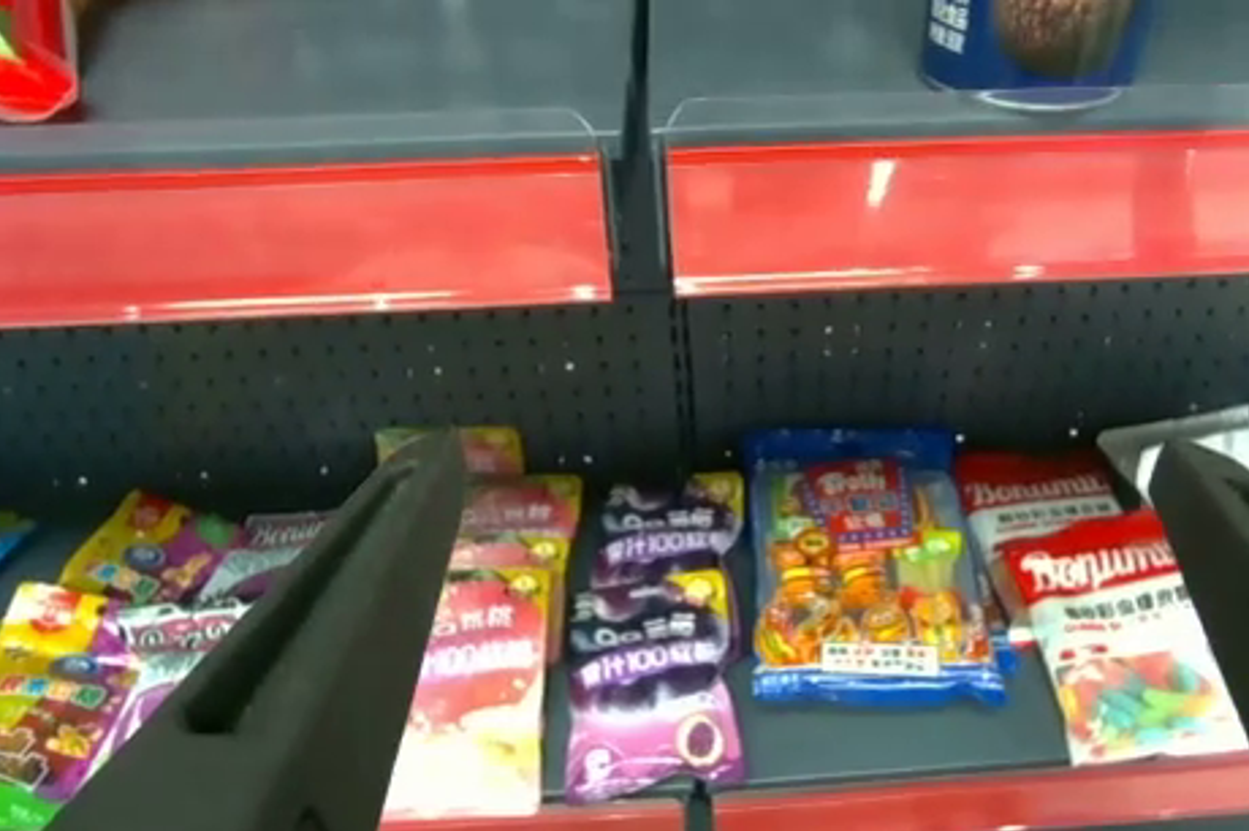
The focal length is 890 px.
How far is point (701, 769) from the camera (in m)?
0.537
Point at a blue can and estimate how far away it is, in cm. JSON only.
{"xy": [1030, 52], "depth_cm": 24.0}
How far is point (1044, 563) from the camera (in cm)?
60.3
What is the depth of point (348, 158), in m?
0.227
